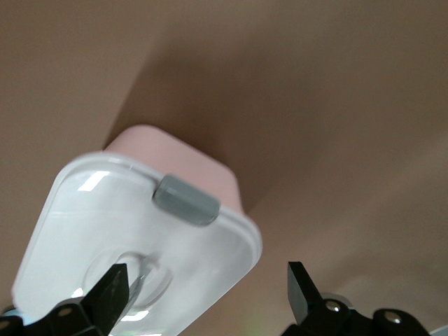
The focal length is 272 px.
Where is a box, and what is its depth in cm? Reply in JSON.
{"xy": [106, 218], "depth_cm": 27.9}
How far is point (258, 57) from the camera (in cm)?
33.9
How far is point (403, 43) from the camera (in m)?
0.328
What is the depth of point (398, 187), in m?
0.446
